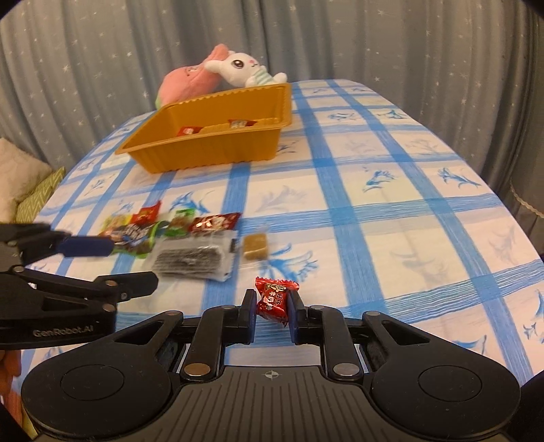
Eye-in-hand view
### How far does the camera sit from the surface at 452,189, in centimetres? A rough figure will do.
Looks like 26 centimetres.

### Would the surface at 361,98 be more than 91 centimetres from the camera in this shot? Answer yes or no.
no

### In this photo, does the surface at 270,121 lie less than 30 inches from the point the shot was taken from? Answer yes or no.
yes

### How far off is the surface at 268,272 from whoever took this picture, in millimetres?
The camera is 217 millimetres from the surface at 268,272.

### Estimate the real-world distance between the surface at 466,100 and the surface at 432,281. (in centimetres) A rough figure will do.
106 centimetres

